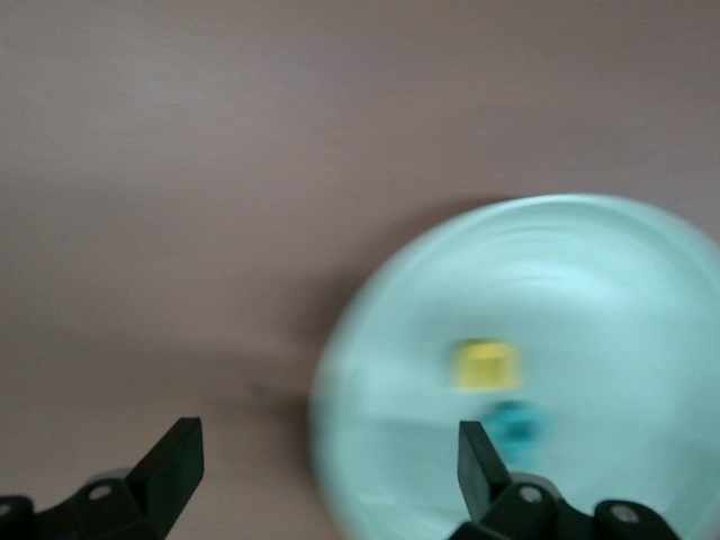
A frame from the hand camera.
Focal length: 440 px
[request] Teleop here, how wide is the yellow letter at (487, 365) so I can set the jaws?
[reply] My estimate is 0.032m.
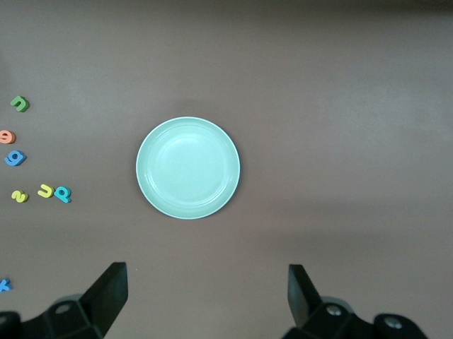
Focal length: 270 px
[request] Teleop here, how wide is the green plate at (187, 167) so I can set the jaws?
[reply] My estimate is 0.201m.
